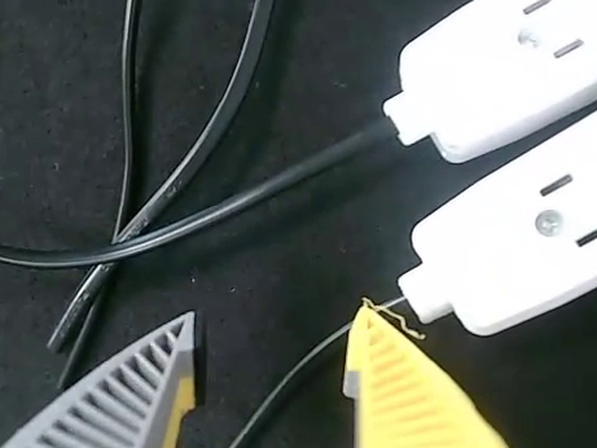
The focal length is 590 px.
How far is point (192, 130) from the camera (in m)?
0.17
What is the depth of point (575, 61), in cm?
12.5
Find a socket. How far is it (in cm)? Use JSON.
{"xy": [535, 241], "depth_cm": 12.0}
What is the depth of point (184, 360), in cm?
11.3
